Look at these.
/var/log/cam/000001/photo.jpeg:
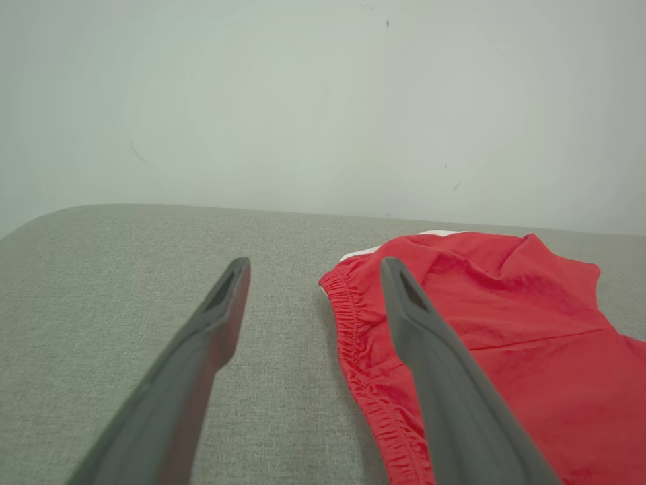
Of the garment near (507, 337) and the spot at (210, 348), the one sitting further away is the garment near (507, 337).
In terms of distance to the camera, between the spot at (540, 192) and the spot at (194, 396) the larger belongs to the spot at (540, 192).
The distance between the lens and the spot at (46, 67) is 0.449 meters.
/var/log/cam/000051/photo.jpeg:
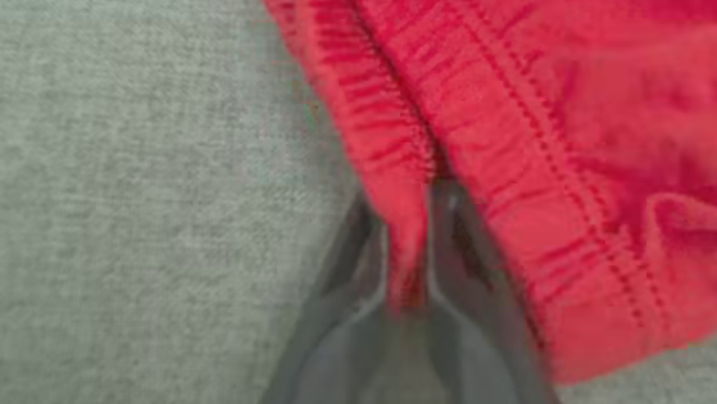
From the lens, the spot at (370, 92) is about 0.096 meters away.
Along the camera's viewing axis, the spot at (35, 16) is 0.107 meters out.
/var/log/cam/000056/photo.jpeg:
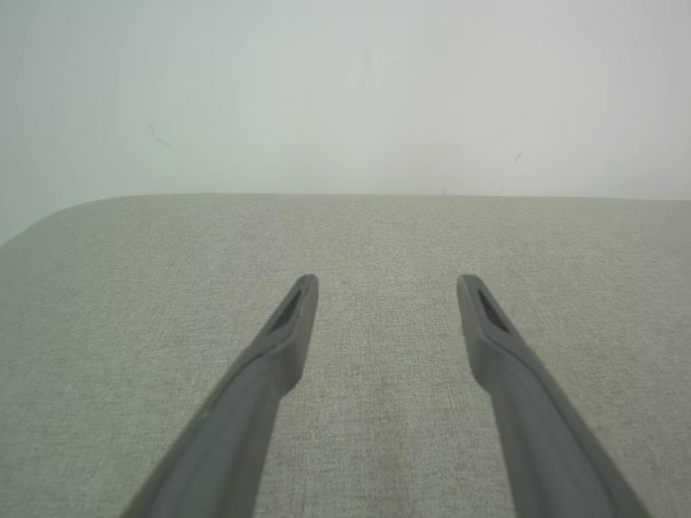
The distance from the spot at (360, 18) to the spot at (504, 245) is 0.360 meters.
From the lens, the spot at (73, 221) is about 0.369 meters away.
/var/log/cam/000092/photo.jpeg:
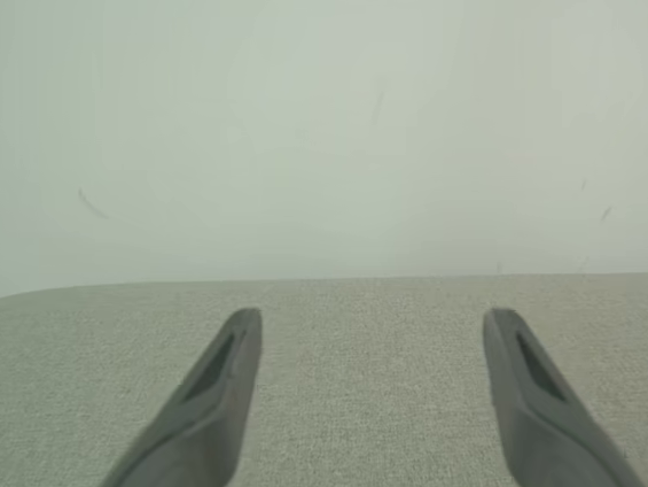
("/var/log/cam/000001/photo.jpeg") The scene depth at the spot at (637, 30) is 0.498 meters.
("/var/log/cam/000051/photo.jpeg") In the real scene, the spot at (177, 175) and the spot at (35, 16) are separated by 0.039 meters, point to point.
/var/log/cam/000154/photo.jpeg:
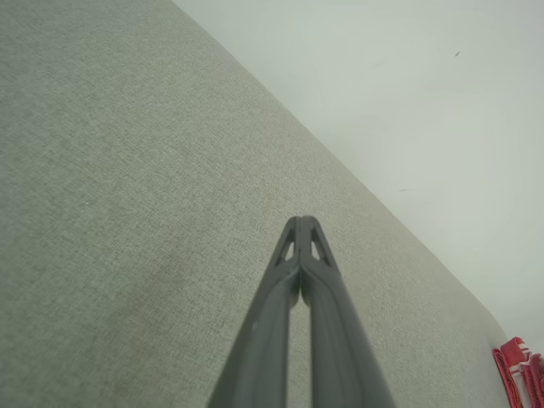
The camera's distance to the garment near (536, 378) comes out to 0.362 meters.
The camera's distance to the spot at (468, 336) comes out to 0.340 meters.
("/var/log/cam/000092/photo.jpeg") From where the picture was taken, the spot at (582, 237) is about 0.618 meters away.
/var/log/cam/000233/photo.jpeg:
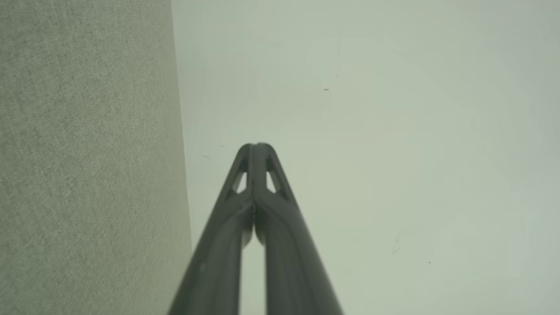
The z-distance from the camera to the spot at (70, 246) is 0.151 meters.
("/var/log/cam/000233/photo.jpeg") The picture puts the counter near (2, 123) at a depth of 0.100 meters.
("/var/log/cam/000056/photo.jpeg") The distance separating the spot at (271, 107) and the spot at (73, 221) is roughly 0.280 meters.
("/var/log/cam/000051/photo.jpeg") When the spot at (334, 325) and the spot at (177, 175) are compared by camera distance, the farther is the spot at (177, 175).
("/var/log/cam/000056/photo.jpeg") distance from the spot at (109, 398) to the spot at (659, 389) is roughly 0.301 meters
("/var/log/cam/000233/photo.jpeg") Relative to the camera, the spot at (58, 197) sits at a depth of 0.136 meters.
